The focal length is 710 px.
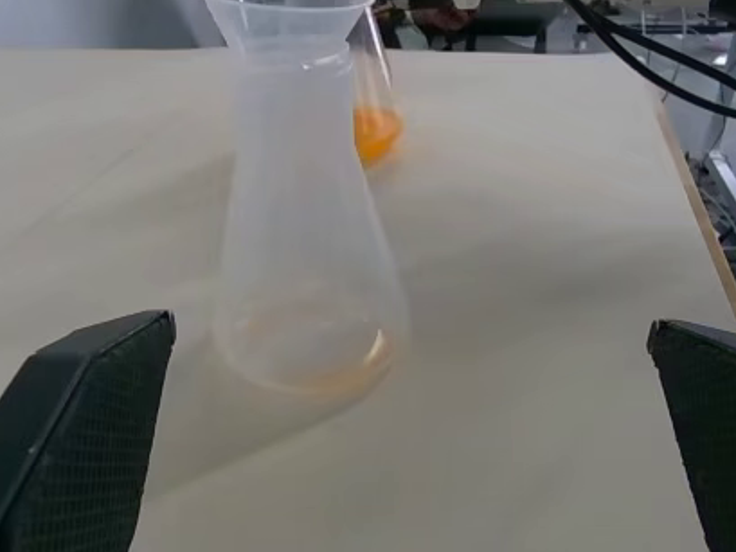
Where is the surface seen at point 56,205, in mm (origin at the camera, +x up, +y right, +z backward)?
(44, -194, -441)

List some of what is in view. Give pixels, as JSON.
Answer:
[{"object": "bottle", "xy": [305, 223]}, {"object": "funnel", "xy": [283, 9]}]

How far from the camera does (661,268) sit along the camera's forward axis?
34.7 centimetres

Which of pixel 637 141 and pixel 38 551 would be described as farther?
pixel 637 141

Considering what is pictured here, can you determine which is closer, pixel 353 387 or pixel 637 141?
pixel 353 387

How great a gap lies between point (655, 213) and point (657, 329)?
311mm

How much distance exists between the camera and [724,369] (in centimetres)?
8.2

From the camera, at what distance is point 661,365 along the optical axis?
0.329 feet

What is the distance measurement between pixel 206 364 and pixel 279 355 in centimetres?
3.1

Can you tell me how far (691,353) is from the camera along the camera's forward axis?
0.090 m

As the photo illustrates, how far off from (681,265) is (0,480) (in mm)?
343

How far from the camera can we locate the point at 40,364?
73 mm

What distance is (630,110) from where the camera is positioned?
538 millimetres

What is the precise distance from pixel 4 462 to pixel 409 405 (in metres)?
0.211

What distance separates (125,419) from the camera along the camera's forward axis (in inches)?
3.10

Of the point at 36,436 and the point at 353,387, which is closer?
the point at 36,436

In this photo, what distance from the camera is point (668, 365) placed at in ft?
0.320

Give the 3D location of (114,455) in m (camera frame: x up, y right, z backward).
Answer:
(-0.019, -0.027, -0.075)
